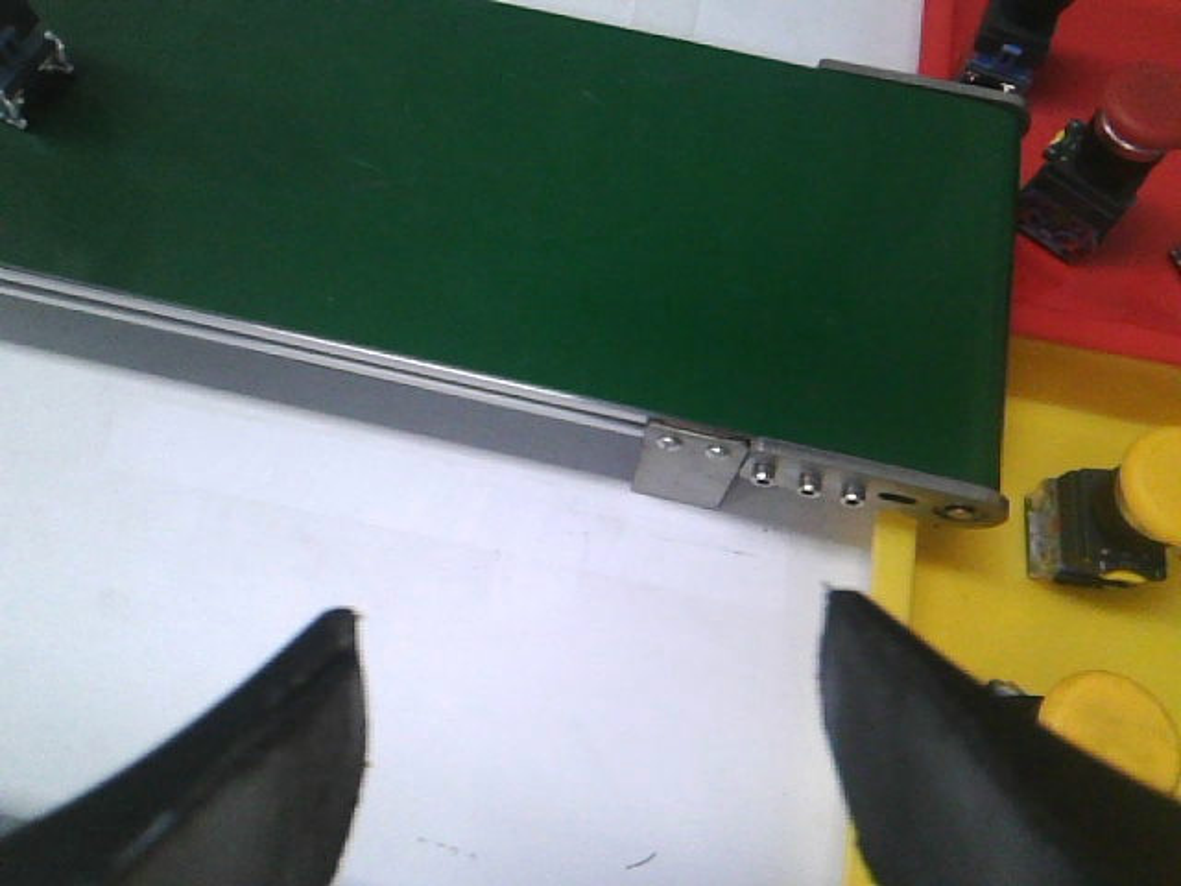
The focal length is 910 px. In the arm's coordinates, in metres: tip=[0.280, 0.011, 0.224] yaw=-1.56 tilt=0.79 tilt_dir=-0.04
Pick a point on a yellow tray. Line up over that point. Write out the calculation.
Yellow tray: pixel (1108, 416)
Going straight down, the gripper lands at: (579, 775)
Error right in the image ≈ 0.209 m
Error up in the image ≈ 0.130 m
Image right, in the arm's axes = (cos(yaw), sin(yaw)) = (cos(-1.56), sin(-1.56)) = (0.011, -1.000)
Image up, in the arm's axes = (-sin(yaw), cos(yaw)) = (1.000, 0.011)
Move = error right × image right + error up × image up = 0.209 × (0.011, -1.000) + 0.130 × (1.000, 0.011) = (0.132, -0.208) m
Goal = tip + move = (0.280, 0.011) + (0.132, -0.208) = (0.412, -0.197) m
Length of the move = √(0.132² + (-0.208)²) = 0.246 m
Lined up to begin with (within 0.02 m)? 0.246 ≥ 0.02, so no
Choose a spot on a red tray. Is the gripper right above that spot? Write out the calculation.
Red tray: pixel (1126, 305)
Going straight down, the gripper lands at: (579, 775)
Error right in the image ≈ 0.228 m
Error up in the image ≈ 0.179 m
Image right, in the arm's axes = (cos(yaw), sin(yaw)) = (cos(-1.56), sin(-1.56)) = (0.011, -1.000)
Image up, in the arm's axes = (-sin(yaw), cos(yaw)) = (1.000, 0.011)
Move = error right × image right + error up × image up = 0.228 × (0.011, -1.000) + 0.179 × (1.000, 0.011) = (0.182, -0.226) m
Goal = tip + move = (0.280, 0.011) + (0.182, -0.226) = (0.462, -0.215) m
Length of the move = √(0.182² + (-0.226)²) = 0.290 m
Lined up (within 0.02 m)? 0.290 ≥ 0.02, so no
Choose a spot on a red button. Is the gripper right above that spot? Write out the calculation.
Red button: pixel (1108, 150)
Going straight down, the gripper lands at: (579, 775)
Error right in the image ≈ 0.195 m
Error up in the image ≈ 0.209 m
Image right, in the arm's axes = (cos(yaw), sin(yaw)) = (cos(-1.56), sin(-1.56)) = (0.011, -1.000)
Image up, in the arm's axes = (-sin(yaw), cos(yaw)) = (1.000, 0.011)
Move = error right × image right + error up × image up = 0.195 × (0.011, -1.000) + 0.209 × (1.000, 0.011) = (0.211, -0.193) m
Goal = tip + move = (0.280, 0.011) + (0.211, -0.193) = (0.491, -0.182) m
Length of the move = √(0.211² + (-0.193)²) = 0.286 m
Lined up (within 0.02 m)? 0.286 ≥ 0.02, so no
